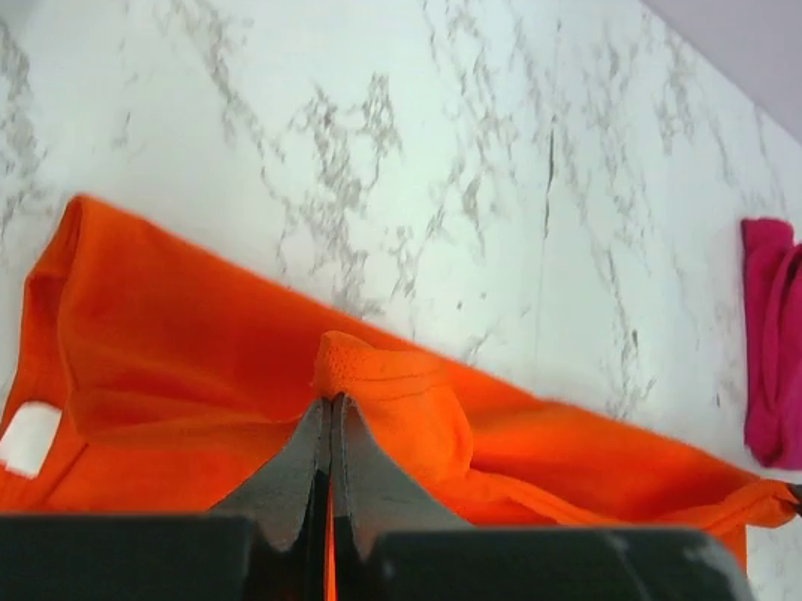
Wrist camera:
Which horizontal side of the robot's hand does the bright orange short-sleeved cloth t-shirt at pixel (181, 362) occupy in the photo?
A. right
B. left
B

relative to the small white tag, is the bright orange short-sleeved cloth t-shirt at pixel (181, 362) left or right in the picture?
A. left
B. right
B

